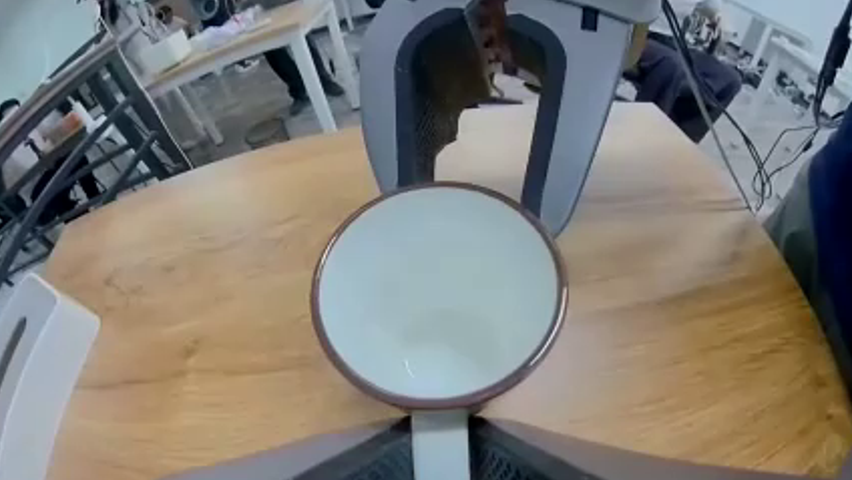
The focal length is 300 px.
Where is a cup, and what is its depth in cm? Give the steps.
Location: (437, 296)
Endpoints: (311, 280), (517, 381)
Span in pixels = sqrt((517 - 311)^2 + (381 - 280)^2) = 229 px
Real span ≈ 7.5 cm
Distance = focal length * real span / span in pixels = 300 * 7.5 / 229 = 9.8 cm
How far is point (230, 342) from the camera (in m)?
0.20
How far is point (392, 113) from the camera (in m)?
0.12
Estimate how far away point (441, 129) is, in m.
0.15
